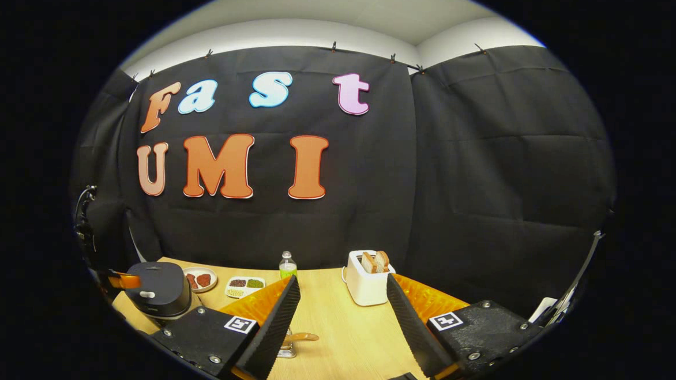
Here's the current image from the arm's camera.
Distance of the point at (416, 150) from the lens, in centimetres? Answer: 95.4cm
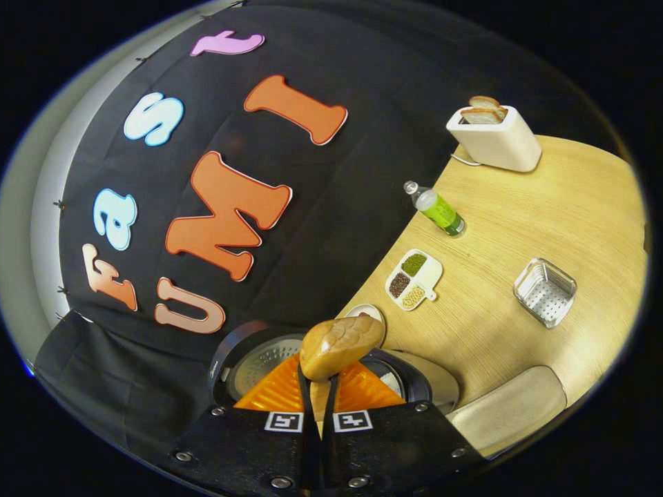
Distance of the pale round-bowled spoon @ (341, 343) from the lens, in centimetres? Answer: 9.6cm
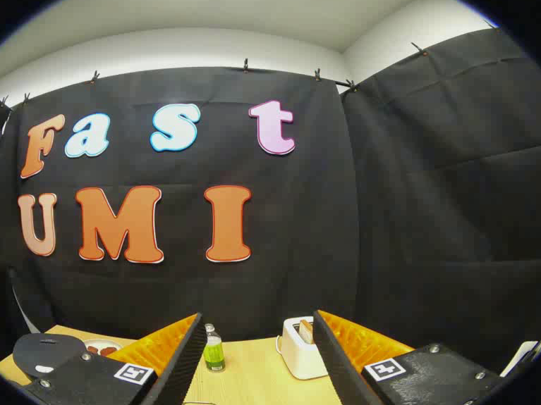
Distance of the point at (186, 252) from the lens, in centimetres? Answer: 77.6cm
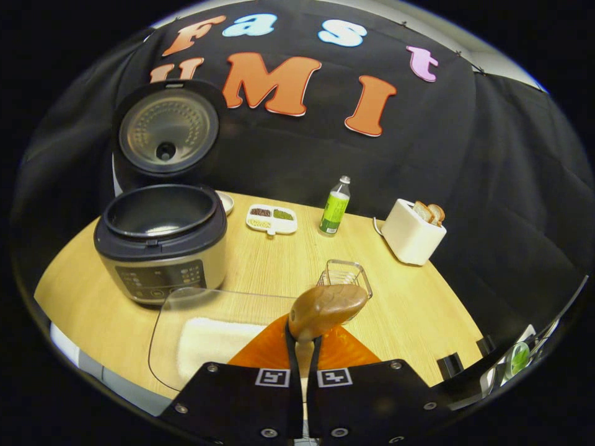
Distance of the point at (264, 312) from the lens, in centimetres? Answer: 27.8cm
